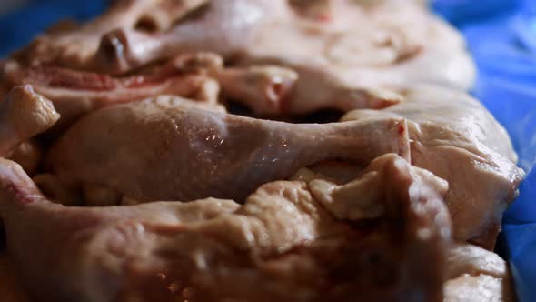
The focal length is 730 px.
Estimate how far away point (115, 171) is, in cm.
28.1
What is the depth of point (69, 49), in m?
0.35
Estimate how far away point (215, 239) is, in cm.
24.0
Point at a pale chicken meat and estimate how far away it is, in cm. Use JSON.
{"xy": [205, 148], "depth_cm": 27.3}
